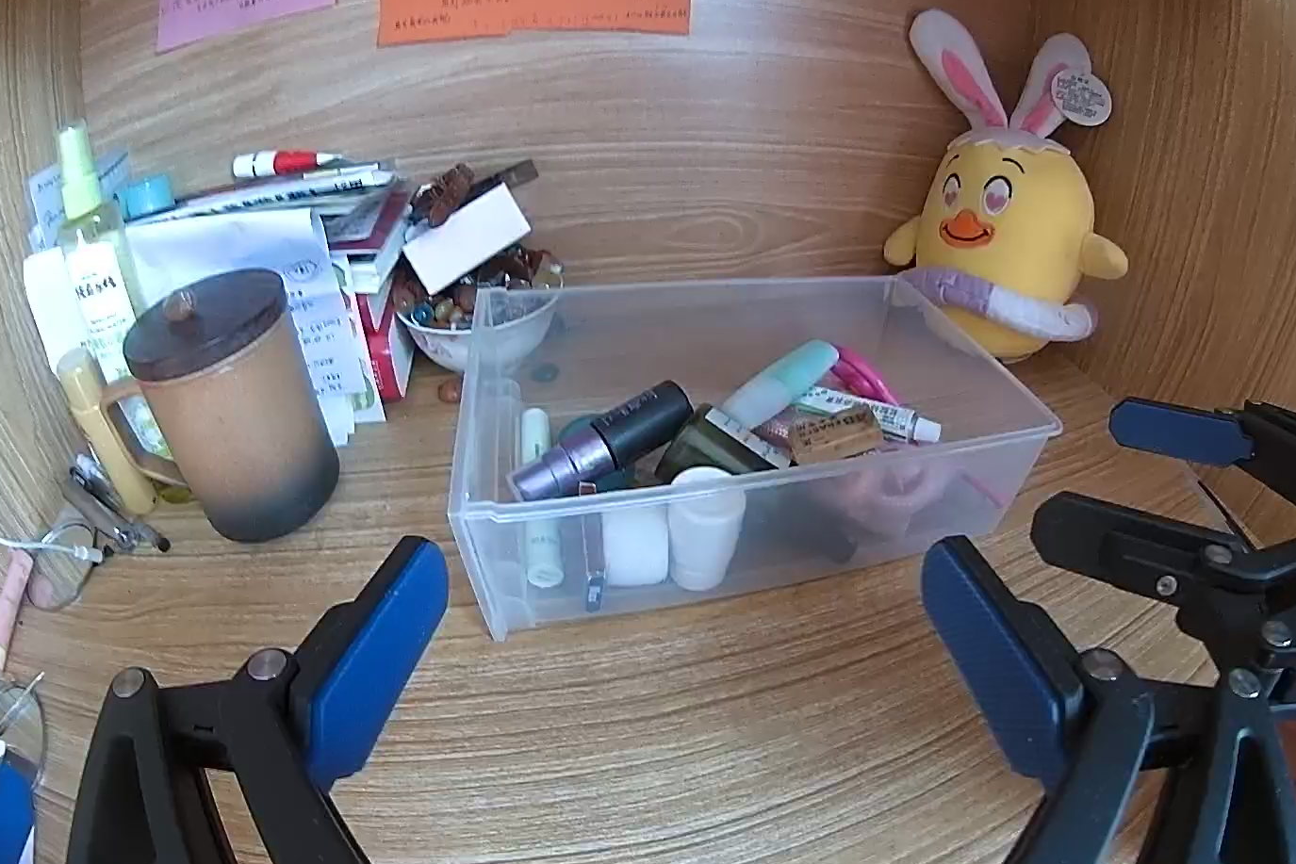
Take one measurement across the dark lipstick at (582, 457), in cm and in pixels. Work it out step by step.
Actual span: about 8.6 cm
Edges: (515, 495), (687, 398)
Apparent span = sqrt((687 - 515)^2 + (495 - 398)^2) = 197 px
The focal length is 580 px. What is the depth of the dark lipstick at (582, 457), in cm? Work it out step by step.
Distance = focal length * actual span / apparent span = 580 * 8.6 / 197 = 25.3 cm
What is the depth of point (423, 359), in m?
0.370
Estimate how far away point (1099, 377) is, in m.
0.394
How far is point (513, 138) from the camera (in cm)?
35.2
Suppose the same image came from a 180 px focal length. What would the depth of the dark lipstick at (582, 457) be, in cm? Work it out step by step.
Distance = focal length * actual span / apparent span = 180 * 8.6 / 197 = 7.9 cm
